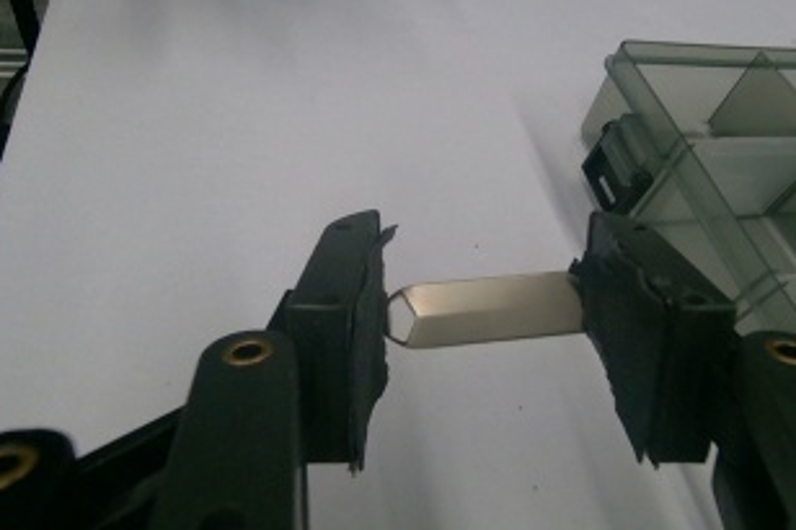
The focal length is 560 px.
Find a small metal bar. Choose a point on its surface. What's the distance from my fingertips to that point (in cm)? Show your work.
Where the fingertips would meet: pixel (479, 252), depth ~ 11.2 cm
Small metal bar: pixel (484, 306), depth ~ 9.0 cm
Forward = object depth - fingertip depth = 9.0 - 11.2 = -2.2 cm
Right of the fingertips ~ -0.1 cm
Down from the fingertips ~ 0.7 cm
Total distance = sqrt(forward**2 + right**2 + down**2) = sqrt((-2.2)**2 + (-0.1)**2 + 0.7**2) = 2.3 cm
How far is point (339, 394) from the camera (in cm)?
7.1
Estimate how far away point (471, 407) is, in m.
0.149
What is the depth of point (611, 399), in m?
0.158
